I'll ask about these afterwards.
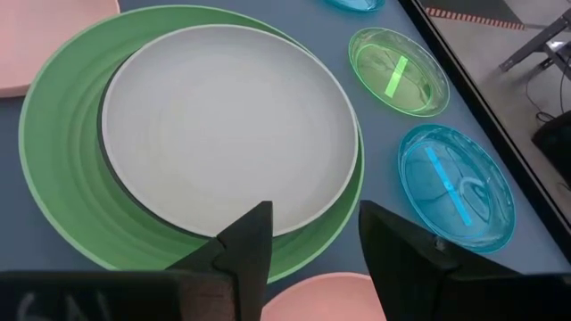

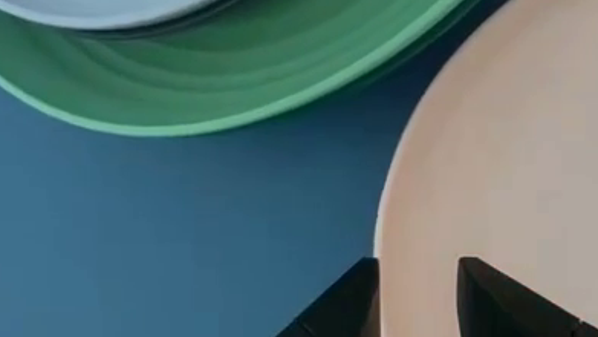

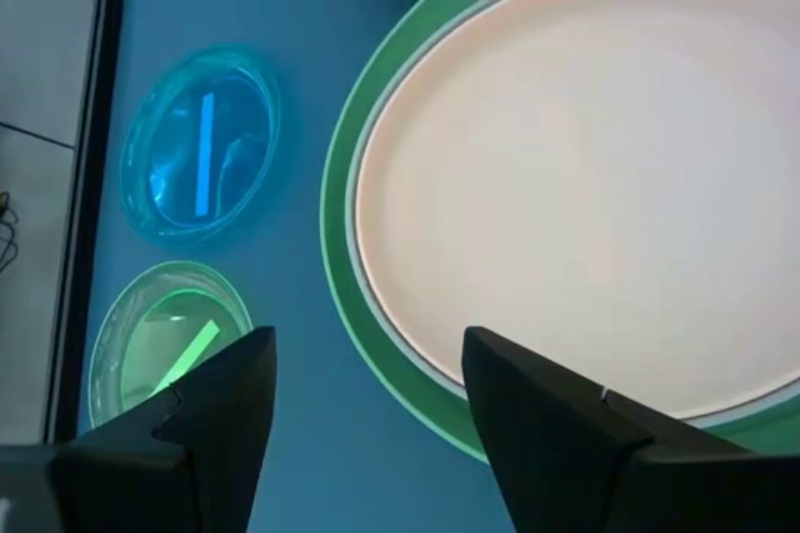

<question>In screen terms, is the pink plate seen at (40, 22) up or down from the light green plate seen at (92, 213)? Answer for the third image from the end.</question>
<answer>up</answer>
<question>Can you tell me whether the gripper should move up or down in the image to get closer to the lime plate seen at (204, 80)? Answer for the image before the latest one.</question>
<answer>up</answer>
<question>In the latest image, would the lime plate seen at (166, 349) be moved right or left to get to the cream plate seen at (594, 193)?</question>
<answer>right</answer>
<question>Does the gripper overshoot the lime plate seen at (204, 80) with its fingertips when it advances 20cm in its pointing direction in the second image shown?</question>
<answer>Yes.</answer>
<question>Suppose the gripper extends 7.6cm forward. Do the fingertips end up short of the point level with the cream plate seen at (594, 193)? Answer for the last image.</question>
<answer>Yes.</answer>
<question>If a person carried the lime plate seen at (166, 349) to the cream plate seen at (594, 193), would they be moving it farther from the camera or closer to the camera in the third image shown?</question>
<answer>closer</answer>
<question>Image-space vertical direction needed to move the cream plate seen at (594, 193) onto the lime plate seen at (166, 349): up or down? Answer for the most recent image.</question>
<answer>down</answer>
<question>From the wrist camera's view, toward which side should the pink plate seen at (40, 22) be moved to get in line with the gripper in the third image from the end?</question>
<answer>right</answer>
